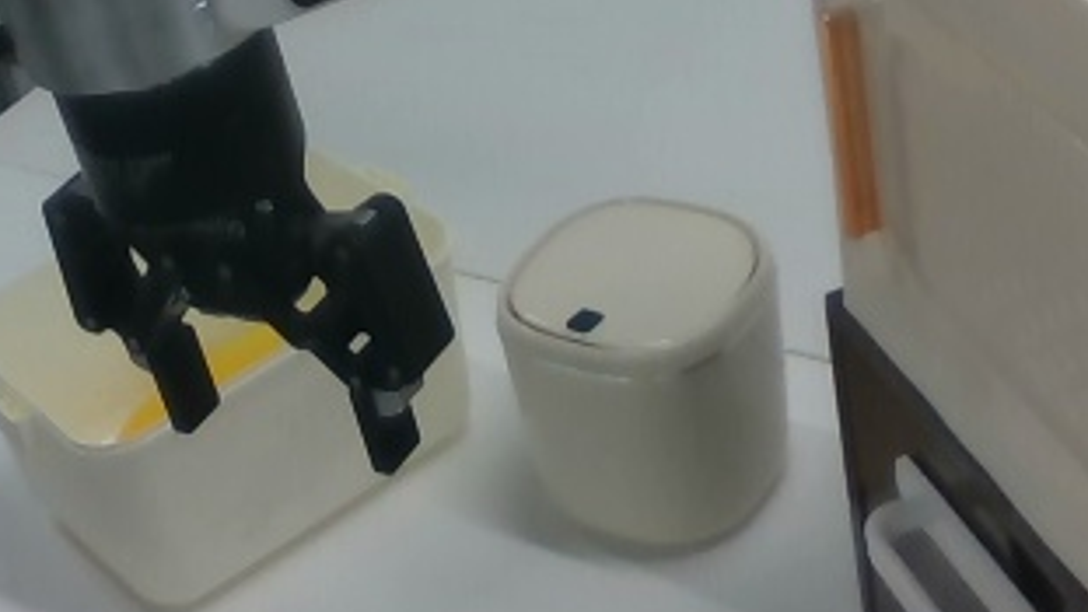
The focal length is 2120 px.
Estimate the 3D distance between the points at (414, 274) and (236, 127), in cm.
7.8
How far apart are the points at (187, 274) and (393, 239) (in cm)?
8.3
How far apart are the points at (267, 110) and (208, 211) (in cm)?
3.7
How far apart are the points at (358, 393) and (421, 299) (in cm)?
4.3
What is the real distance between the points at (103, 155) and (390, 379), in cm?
12.0
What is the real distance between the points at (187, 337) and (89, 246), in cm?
5.4
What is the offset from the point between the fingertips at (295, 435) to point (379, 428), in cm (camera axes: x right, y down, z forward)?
2.9, -0.7, -4.4
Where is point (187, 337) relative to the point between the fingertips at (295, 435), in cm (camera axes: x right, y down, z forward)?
-4.0, -3.5, 1.3
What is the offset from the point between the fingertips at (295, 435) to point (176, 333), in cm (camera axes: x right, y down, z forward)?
-4.4, -3.6, 0.9
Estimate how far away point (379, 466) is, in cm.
72.9
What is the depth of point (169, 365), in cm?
77.2
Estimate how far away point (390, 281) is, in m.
0.68
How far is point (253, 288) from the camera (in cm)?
69.8
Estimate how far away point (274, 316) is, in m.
0.70
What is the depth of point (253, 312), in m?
0.72
